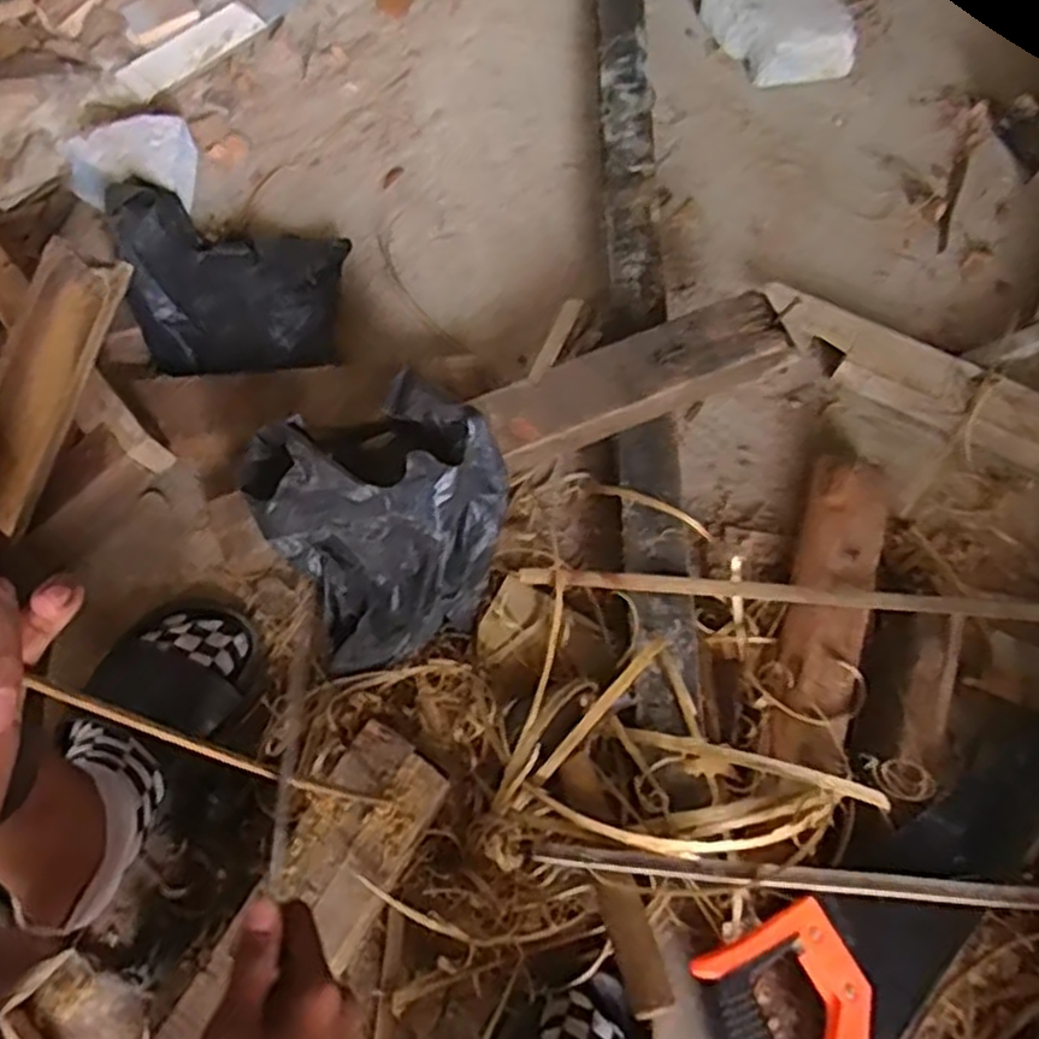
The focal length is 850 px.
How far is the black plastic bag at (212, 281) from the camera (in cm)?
82.5
